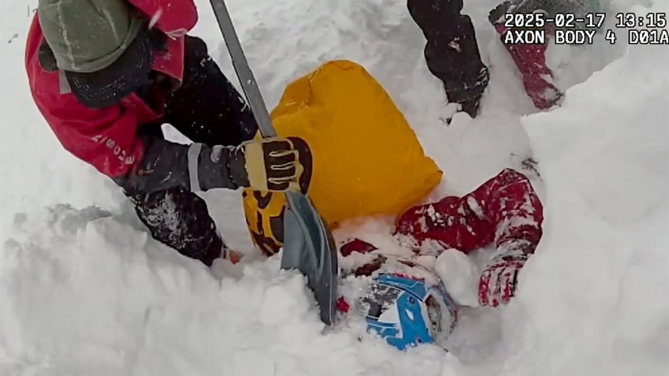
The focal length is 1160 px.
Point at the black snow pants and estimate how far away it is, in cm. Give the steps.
Pixel: (205, 126)
Opposite edges: (178, 251), (205, 44)
Span in pixels = sqrt((205 - 178)**2 + (251 - 44)**2) = 209 px
Physical span ~ 52.4 cm
Depth = focal length * physical span / span in pixels = 1160 * 52.4 / 209 = 290.8 cm
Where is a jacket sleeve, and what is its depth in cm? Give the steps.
Pixel: (138, 150)
Opposite edges: (37, 103), (244, 184)
Span in pixels = sqrt((244 - 37)**2 + (184 - 103)**2) = 222 px
Physical span ~ 49.6 cm
Depth = focal length * physical span / span in pixels = 1160 * 49.6 / 222 = 259.2 cm
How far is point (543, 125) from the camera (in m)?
2.39
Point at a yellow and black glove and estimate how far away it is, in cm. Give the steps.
Pixel: (272, 165)
Opposite edges: (230, 164), (311, 165)
Span in pixels = sqrt((311 - 230)**2 + (165 - 164)**2) = 81 px
Physical span ~ 17.8 cm
Depth = focal length * physical span / span in pixels = 1160 * 17.8 / 81 = 254.9 cm
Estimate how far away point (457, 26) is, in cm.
313.8
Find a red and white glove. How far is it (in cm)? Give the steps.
Pixel: (501, 277)
Opposite edges: (483, 306), (518, 250)
Span in pixels = sqrt((518 - 483)**2 + (306 - 250)**2) = 66 px
Physical span ~ 14.4 cm
Depth = focal length * physical span / span in pixels = 1160 * 14.4 / 66 = 253.1 cm
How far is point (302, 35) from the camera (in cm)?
364.8
